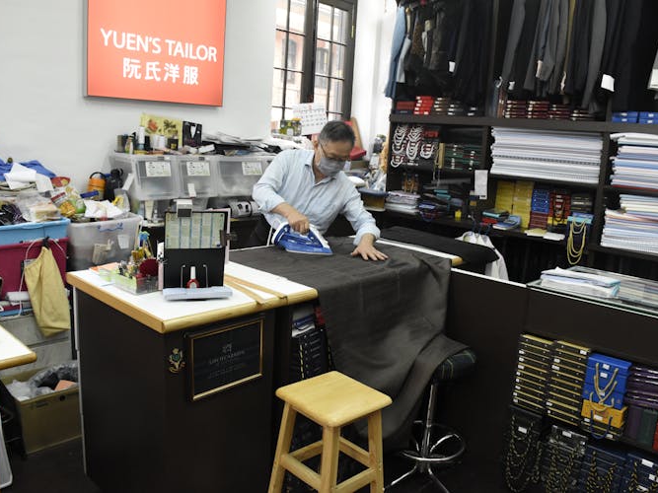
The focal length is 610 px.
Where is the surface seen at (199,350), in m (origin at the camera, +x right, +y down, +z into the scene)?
(-0.41, 0.33, 1.94)

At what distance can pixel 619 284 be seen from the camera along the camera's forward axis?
244cm

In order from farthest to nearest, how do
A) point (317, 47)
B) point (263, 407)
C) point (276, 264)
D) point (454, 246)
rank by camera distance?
1. point (317, 47)
2. point (454, 246)
3. point (276, 264)
4. point (263, 407)

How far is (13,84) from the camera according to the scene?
359cm

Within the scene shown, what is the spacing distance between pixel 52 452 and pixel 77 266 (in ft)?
3.63

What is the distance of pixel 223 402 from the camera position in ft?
6.69

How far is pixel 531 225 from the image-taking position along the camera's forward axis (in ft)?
13.6

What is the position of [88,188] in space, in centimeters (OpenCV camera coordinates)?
(-155, -37, 392)

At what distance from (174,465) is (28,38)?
2.86 metres

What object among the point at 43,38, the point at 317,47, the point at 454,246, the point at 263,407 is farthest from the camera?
the point at 317,47

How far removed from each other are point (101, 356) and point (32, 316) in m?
1.23

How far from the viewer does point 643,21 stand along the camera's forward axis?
3.61 m

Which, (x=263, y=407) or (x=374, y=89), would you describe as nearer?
(x=263, y=407)

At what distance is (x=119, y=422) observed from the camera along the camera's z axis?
212 cm

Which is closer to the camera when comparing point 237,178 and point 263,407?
point 263,407

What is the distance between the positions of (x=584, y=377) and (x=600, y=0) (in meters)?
2.39

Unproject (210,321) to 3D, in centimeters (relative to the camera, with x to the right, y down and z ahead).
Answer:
(-37, 24, 192)

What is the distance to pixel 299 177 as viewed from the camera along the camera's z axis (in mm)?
3068

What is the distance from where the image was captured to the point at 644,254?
349cm

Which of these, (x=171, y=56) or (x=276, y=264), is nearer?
(x=276, y=264)

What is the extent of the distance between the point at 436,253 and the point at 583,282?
0.74m

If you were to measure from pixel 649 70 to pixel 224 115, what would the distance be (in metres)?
2.97

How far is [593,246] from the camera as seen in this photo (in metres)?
3.71
